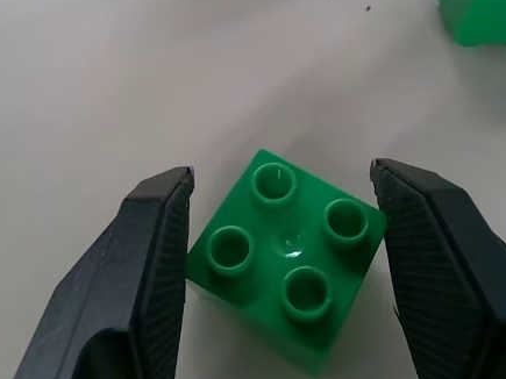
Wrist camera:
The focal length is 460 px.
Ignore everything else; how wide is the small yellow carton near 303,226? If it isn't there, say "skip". skip
